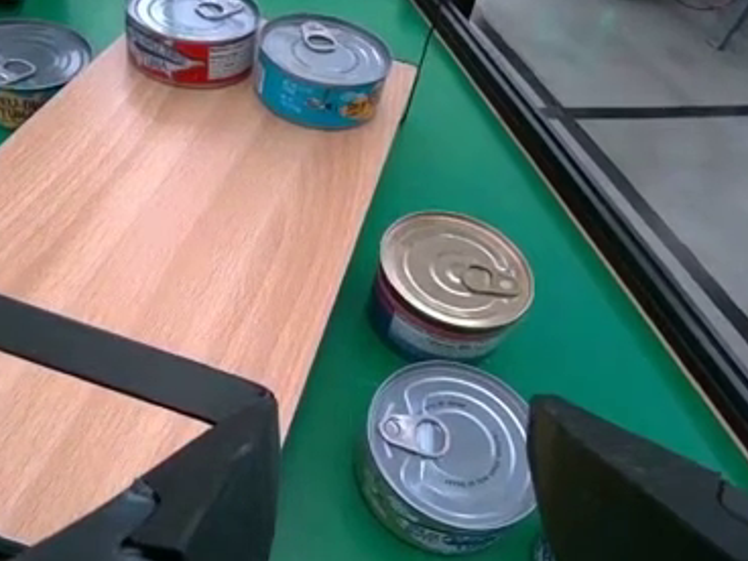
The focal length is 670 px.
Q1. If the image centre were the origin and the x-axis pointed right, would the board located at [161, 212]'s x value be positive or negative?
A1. negative

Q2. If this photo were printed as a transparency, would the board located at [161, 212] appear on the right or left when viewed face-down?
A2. right

